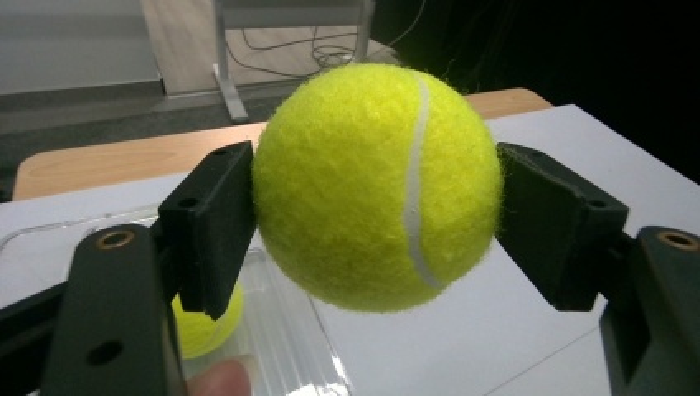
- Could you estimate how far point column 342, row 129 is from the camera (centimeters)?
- It's about 8.4 cm away.
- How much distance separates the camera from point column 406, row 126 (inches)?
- I'd say 3.3 in.
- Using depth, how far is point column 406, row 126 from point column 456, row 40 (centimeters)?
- It's about 183.4 cm.
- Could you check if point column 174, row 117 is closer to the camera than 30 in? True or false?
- false
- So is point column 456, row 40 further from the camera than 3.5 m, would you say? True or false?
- false
